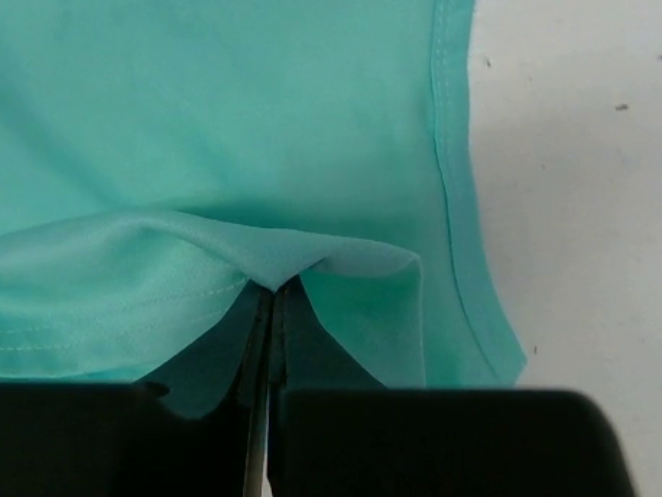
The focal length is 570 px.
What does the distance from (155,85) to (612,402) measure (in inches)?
8.71

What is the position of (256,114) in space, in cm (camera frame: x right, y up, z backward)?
(-2.8, 5.0, -20.8)

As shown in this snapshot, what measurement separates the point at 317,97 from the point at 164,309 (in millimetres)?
95

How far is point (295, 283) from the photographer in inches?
5.36

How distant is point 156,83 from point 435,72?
103mm

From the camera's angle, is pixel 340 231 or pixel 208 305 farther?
pixel 340 231

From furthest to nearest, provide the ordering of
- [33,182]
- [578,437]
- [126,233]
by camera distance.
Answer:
[33,182] → [126,233] → [578,437]

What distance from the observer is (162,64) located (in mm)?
204

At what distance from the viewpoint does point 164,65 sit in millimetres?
204

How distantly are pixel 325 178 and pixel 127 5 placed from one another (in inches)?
3.81

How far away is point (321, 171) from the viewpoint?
21.2cm

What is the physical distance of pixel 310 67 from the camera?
0.671 ft

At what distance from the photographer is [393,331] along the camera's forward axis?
0.212 meters

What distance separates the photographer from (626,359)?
0.767ft

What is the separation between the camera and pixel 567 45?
0.668 feet

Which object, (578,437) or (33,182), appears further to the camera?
(33,182)

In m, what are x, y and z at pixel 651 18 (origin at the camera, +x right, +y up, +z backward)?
(0.113, 0.082, -0.201)

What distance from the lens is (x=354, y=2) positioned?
20.0 centimetres

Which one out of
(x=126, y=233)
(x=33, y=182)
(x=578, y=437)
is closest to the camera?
(x=578, y=437)

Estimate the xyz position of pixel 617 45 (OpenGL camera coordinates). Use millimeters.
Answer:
(102, 73, -203)

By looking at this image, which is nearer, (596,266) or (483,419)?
(483,419)

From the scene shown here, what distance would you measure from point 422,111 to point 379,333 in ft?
0.273

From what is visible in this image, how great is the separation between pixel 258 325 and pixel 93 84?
0.479 ft
